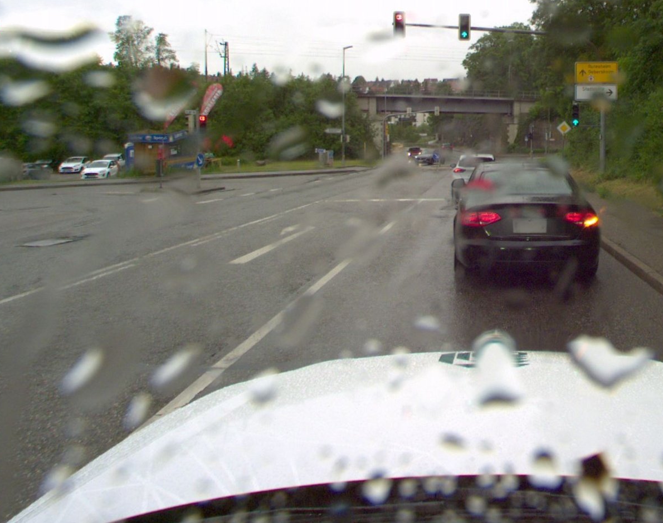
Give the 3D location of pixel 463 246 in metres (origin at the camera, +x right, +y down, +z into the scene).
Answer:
(1.45, -0.13, 5.87)

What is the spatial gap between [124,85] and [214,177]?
38.4 m

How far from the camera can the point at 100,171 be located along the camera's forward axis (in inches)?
1789

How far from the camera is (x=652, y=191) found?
13243 mm

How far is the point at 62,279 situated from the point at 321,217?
6.15m

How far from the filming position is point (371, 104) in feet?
244

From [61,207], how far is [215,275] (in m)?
14.2

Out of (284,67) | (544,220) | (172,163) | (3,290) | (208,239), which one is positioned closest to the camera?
(544,220)

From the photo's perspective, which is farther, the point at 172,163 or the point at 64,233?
the point at 172,163

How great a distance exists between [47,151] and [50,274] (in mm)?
57272

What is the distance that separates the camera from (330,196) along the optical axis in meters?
19.4

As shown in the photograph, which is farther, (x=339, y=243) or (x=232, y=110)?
(x=232, y=110)

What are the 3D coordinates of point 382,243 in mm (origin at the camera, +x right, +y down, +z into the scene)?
(862, -285, 9059)

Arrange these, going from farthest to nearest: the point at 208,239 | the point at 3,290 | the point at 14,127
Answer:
the point at 14,127
the point at 208,239
the point at 3,290

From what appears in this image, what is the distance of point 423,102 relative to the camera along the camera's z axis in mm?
75022

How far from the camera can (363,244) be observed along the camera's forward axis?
9.18 meters

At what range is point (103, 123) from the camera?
6040cm

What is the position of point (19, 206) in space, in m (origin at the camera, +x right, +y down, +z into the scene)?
(-10.27, -2.19, 22.09)

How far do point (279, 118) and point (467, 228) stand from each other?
207ft

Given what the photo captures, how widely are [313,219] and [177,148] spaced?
2731 centimetres

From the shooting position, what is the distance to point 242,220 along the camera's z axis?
44.2 ft

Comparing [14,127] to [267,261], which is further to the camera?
[14,127]

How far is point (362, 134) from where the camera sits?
64.1 m
